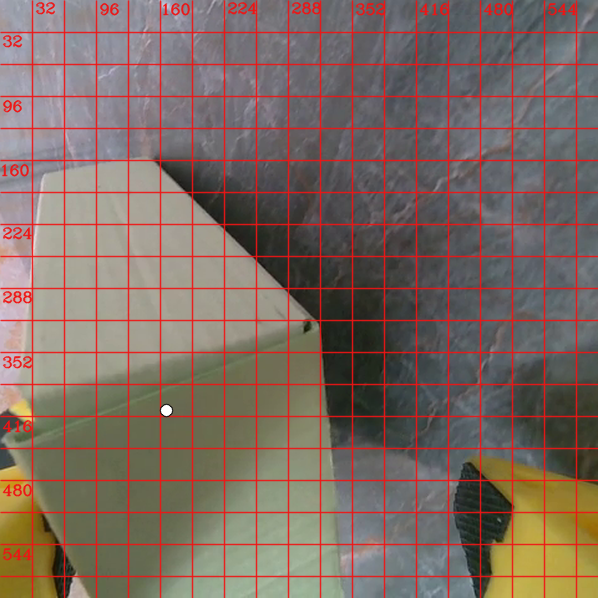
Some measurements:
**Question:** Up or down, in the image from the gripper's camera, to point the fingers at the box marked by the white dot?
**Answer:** up

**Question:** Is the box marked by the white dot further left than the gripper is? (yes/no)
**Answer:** yes

